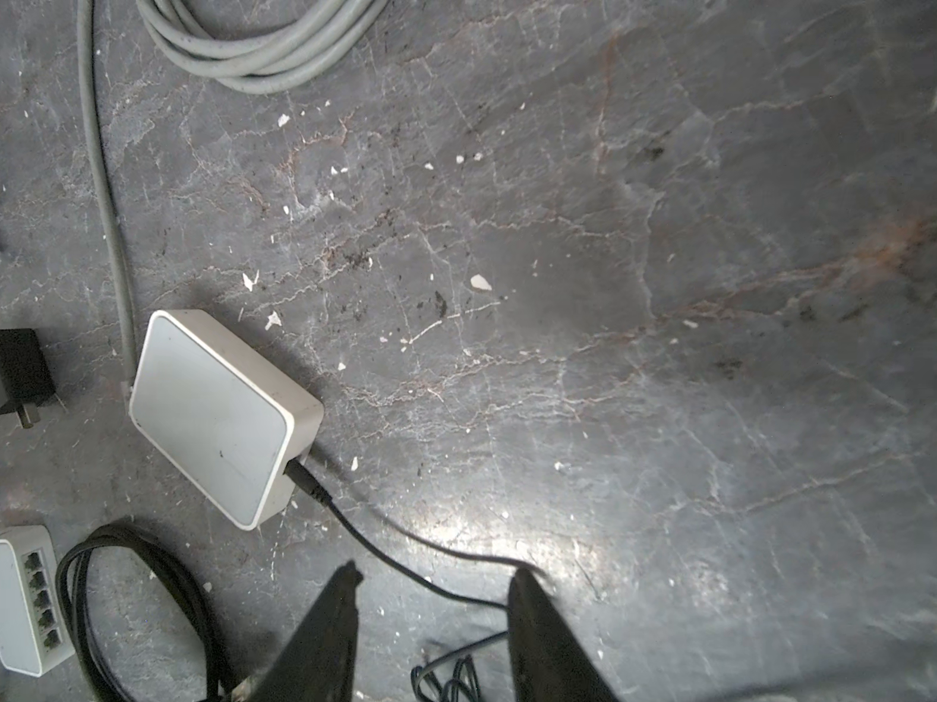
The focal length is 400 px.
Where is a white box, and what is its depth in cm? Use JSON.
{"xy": [220, 413], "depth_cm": 19.5}
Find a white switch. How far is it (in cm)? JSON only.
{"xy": [19, 598], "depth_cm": 30.8}
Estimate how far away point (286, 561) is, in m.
0.221
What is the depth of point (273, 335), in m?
0.207
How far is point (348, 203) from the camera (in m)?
0.182
